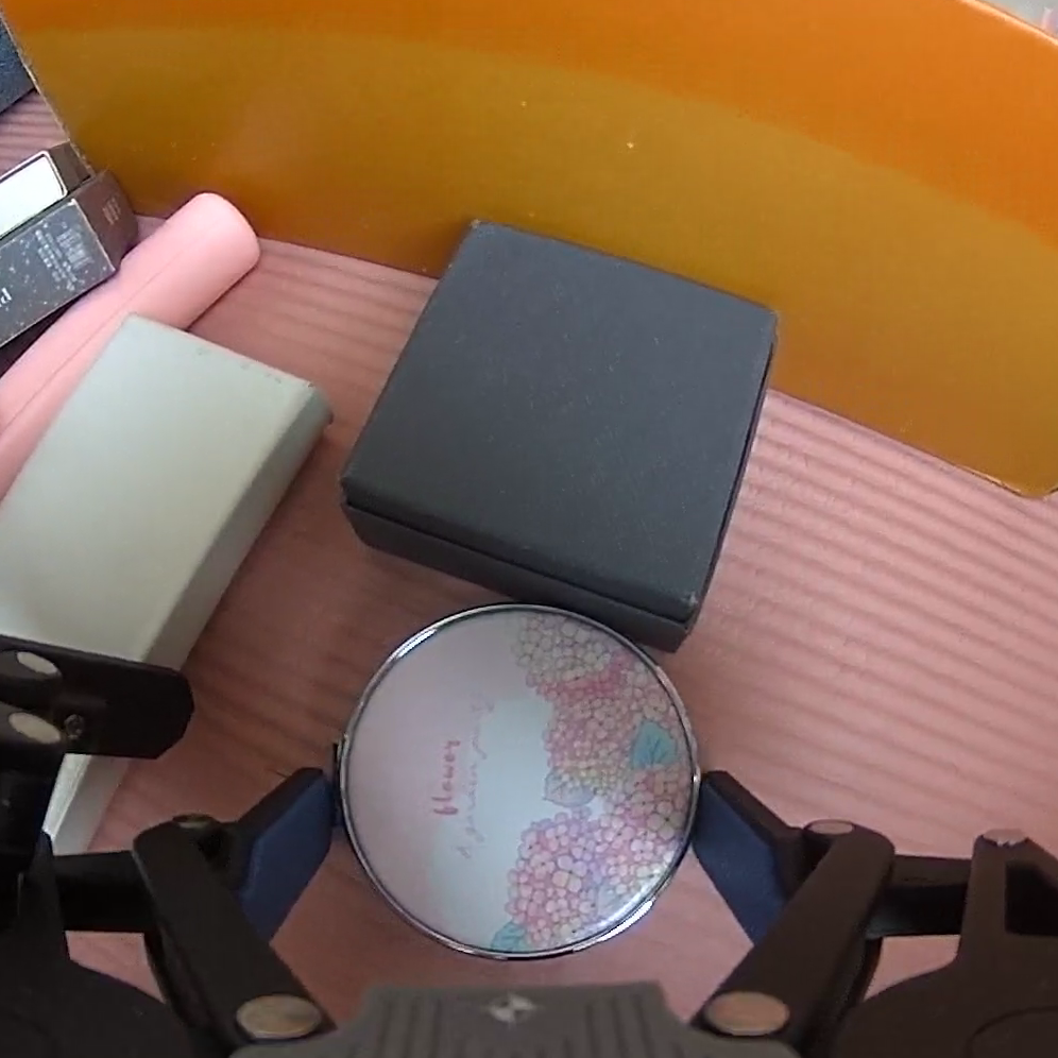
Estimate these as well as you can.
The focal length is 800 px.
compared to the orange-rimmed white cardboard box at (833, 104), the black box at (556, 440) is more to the left in this shot.
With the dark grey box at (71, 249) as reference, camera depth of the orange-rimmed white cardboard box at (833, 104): closer.
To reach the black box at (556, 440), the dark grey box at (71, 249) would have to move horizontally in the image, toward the right.
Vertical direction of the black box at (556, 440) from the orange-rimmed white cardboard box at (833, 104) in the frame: down
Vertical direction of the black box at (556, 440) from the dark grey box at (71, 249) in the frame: down
